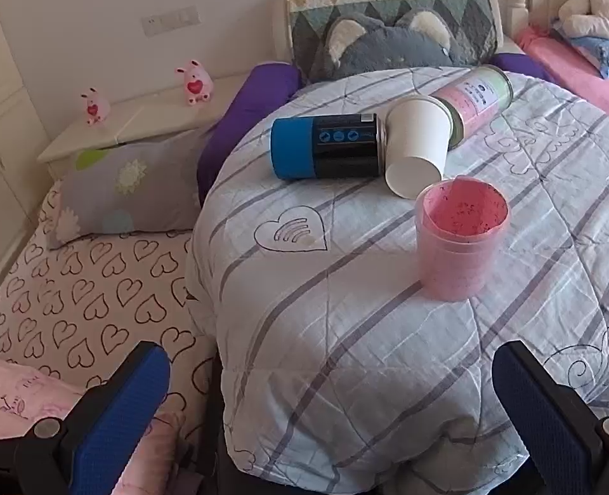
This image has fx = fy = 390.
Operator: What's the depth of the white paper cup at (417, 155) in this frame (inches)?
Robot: Around 12.9 in
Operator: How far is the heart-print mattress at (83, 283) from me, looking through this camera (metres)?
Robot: Around 1.025 m
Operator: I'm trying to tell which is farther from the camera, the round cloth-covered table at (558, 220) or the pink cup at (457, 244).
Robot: The round cloth-covered table
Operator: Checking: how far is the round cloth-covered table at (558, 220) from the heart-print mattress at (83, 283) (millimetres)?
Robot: Around 1153 mm
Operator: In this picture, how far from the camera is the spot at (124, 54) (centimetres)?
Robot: Around 142.1 cm
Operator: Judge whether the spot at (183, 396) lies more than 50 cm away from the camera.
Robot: Yes
